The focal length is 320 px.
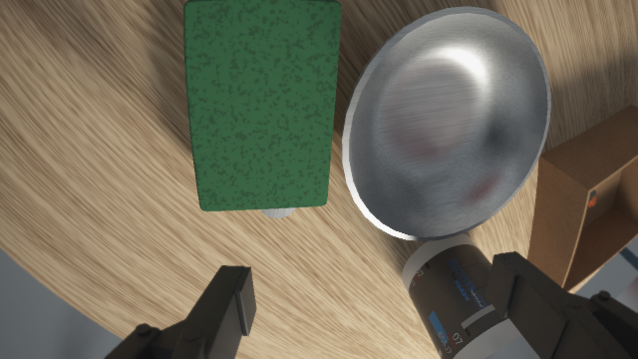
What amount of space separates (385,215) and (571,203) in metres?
0.15

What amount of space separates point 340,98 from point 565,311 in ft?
0.45

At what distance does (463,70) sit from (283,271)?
0.17m

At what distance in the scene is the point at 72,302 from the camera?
0.20 metres

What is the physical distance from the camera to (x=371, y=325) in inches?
10.46

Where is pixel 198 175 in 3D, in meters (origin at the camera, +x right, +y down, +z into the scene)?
(-0.052, -0.002, 0.132)

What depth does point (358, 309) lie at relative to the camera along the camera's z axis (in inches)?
9.83

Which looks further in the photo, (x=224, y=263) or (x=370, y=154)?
(x=224, y=263)

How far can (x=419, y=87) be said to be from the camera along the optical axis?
0.16 m

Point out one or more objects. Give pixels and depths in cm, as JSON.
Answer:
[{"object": "bottle", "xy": [460, 302], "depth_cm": 17.6}, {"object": "bin", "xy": [570, 194], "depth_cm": 18.3}, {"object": "sponge", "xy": [261, 101], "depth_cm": 12.2}, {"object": "bowl", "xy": [446, 124], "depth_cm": 17.6}]

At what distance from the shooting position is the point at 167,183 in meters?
0.17

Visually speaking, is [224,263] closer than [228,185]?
No

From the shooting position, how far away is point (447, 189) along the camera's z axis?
0.19 m

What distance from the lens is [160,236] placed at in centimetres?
18.2

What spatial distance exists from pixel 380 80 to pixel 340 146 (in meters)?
0.04

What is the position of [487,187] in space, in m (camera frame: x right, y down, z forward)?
(0.105, 0.005, 0.183)

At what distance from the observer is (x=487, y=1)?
14.7cm

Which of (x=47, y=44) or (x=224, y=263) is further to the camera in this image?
(x=224, y=263)
